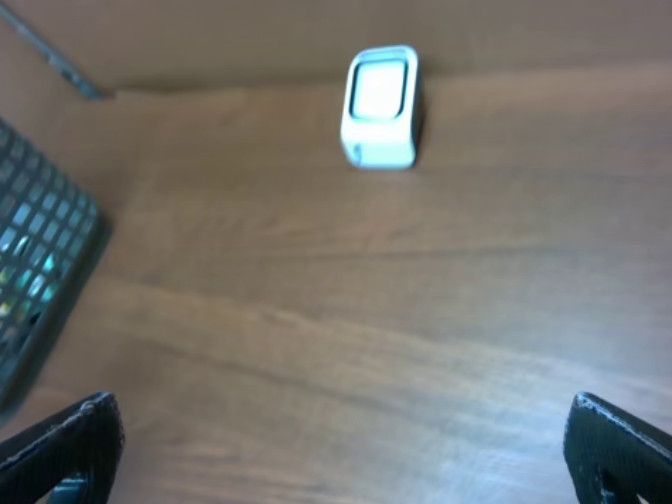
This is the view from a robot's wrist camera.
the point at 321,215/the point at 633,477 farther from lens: point at 321,215
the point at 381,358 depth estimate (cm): 48
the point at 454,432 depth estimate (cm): 42
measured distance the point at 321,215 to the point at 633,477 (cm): 54
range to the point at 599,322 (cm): 42
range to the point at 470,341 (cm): 46
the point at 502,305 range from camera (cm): 46
